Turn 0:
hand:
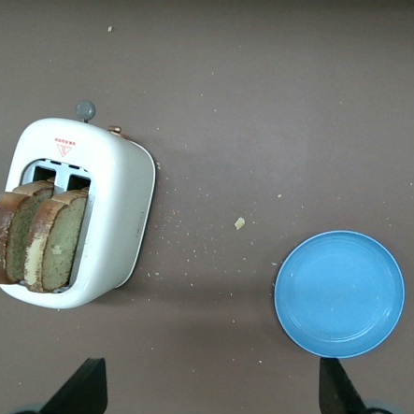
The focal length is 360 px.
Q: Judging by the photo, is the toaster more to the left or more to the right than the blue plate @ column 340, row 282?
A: Left
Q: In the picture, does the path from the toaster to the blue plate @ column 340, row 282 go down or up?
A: Down
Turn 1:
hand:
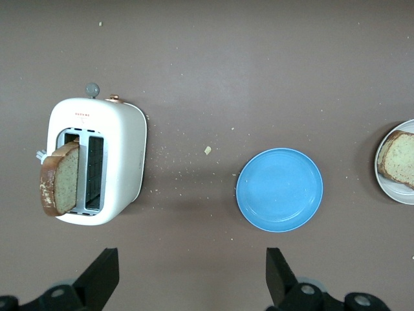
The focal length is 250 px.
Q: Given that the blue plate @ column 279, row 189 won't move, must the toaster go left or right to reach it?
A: Right
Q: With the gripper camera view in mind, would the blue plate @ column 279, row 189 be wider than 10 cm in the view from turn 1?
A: Yes
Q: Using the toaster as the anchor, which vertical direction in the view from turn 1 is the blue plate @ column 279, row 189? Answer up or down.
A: Down
